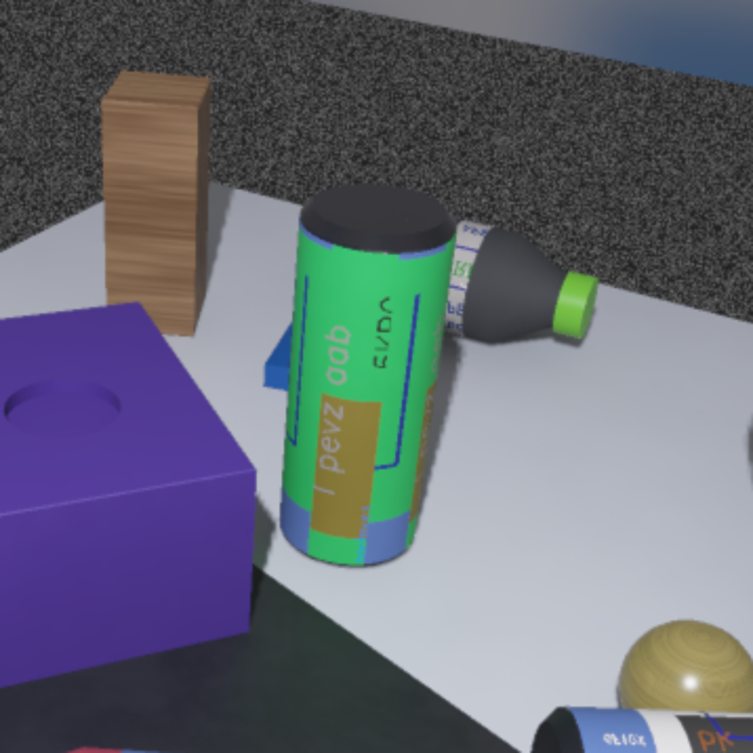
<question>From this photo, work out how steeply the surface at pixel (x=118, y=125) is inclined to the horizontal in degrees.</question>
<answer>90</answer>
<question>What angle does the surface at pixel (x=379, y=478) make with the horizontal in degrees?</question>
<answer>90</answer>
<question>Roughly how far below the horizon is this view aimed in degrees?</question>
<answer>28</answer>
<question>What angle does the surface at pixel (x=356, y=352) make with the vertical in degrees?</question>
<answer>0</answer>
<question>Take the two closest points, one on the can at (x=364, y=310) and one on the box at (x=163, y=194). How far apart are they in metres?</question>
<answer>0.146</answer>
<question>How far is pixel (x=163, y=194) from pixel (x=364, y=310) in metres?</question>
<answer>0.206</answer>
